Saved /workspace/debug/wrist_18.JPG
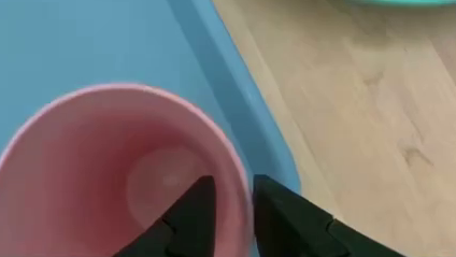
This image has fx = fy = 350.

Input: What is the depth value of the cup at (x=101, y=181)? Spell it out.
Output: fifteen centimetres
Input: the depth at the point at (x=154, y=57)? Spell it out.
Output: twenty-two centimetres
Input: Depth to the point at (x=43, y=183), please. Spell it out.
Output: twelve centimetres
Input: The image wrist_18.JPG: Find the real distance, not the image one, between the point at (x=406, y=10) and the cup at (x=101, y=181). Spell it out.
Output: twenty centimetres
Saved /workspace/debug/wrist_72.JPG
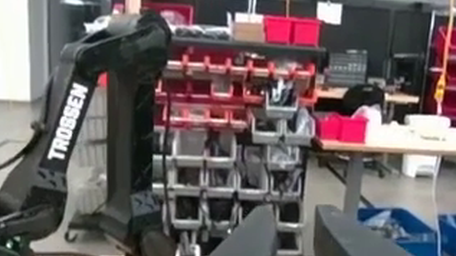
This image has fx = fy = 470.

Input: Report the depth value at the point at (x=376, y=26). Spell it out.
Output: four hundred fifty-nine centimetres
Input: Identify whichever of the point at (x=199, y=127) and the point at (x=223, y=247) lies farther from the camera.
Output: the point at (x=199, y=127)
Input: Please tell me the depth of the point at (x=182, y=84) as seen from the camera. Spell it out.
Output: two hundred thirty-three centimetres
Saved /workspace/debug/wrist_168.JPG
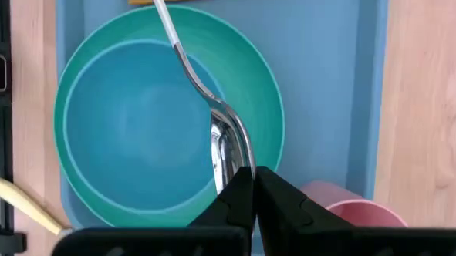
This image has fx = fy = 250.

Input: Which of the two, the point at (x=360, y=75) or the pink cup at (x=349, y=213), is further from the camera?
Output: the point at (x=360, y=75)
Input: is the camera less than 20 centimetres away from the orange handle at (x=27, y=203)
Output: nope
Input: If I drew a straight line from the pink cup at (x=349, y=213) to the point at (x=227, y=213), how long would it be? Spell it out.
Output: nineteen centimetres
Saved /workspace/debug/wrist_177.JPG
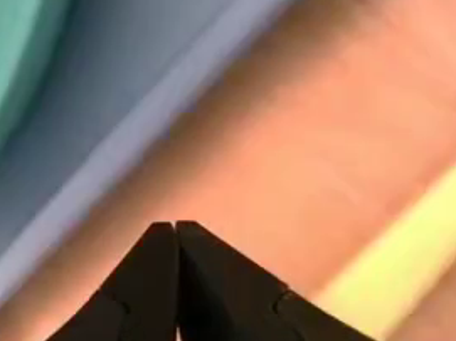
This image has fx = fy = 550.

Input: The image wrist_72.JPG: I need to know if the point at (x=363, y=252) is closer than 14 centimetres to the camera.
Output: yep
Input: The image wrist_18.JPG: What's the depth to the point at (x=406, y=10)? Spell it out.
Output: twenty-two centimetres
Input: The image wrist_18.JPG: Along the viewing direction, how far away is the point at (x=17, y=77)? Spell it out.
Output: twenty-two centimetres
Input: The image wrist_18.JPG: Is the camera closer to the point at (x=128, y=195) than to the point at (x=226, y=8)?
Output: yep
